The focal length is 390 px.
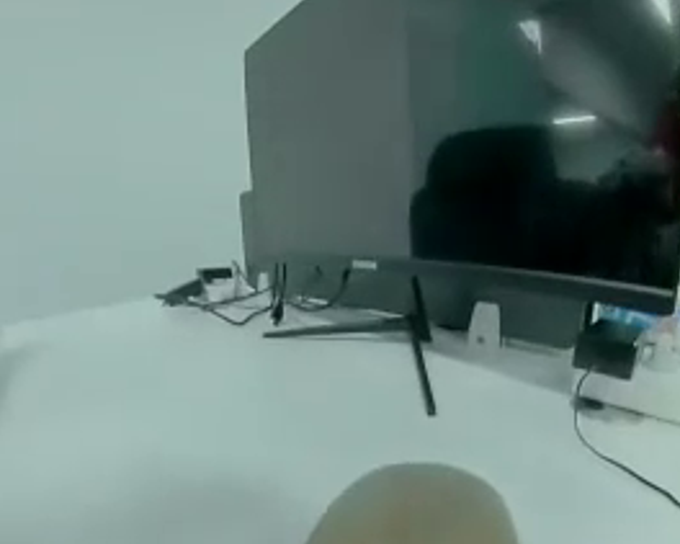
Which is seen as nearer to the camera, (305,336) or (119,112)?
(305,336)

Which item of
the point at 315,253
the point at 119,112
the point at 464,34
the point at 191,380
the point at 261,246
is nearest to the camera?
the point at 464,34

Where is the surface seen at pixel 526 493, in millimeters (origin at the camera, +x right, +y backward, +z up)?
(111, -186, -126)

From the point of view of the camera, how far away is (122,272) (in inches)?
48.95

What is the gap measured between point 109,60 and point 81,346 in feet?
3.68

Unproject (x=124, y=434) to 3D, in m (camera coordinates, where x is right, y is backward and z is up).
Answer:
(-0.178, -0.276, -0.122)

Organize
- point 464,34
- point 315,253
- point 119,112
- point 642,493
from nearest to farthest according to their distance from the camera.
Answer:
1. point 642,493
2. point 464,34
3. point 315,253
4. point 119,112

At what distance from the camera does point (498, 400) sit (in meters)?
0.32

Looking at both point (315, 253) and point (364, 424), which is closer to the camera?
point (364, 424)

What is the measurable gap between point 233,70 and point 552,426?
1.52 meters

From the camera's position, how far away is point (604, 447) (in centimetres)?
22.9

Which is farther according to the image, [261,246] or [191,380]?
[261,246]

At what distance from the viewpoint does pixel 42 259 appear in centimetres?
114.3

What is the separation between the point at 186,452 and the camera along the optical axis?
0.817 feet

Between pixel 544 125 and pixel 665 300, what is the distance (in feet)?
0.50

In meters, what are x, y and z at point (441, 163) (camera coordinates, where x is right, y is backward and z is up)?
(0.091, -0.357, 0.101)

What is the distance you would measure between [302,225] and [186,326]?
0.919 feet

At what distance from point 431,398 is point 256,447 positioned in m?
0.16

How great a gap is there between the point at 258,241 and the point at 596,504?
62.2 cm

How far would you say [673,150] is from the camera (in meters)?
0.20

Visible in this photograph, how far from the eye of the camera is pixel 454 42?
33.1cm

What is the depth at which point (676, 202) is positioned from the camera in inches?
7.91

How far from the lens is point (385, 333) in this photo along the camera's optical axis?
55.8 cm
